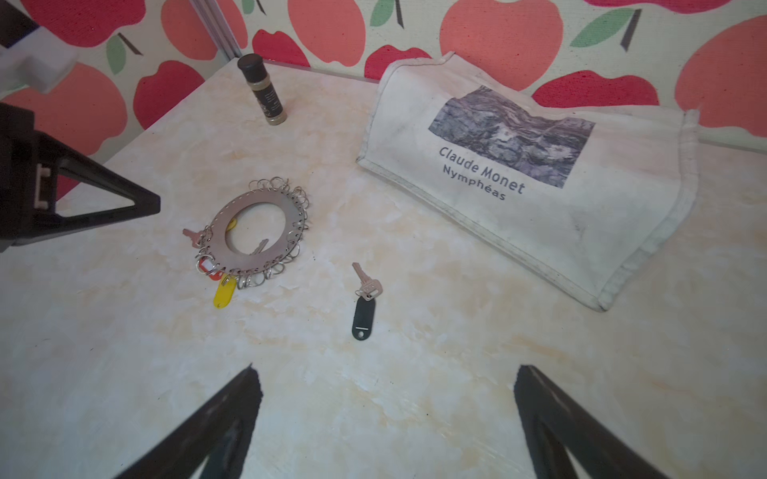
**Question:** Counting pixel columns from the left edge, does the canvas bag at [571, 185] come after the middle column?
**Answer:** yes

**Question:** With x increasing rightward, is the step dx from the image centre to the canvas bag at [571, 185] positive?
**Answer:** yes

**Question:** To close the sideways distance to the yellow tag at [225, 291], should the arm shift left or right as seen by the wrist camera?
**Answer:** left

